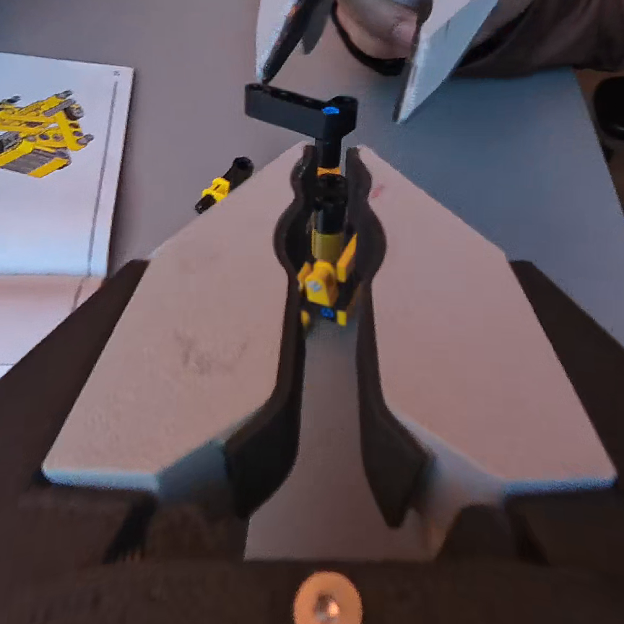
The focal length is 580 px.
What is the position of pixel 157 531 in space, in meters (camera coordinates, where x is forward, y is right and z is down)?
(0.064, -0.015, 0.021)

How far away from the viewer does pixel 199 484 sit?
0.233ft

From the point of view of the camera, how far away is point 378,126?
287 millimetres

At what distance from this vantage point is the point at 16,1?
274 mm

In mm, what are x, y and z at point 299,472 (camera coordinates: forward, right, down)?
(196, -3, 48)

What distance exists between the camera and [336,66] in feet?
1.000

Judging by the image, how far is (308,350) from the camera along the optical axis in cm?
21.7

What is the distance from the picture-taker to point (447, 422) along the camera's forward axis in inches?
2.87

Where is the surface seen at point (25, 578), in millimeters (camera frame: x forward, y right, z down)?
(62, -27, 24)

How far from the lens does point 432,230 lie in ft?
0.327

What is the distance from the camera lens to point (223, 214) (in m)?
0.105

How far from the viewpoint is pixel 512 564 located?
0.058 metres
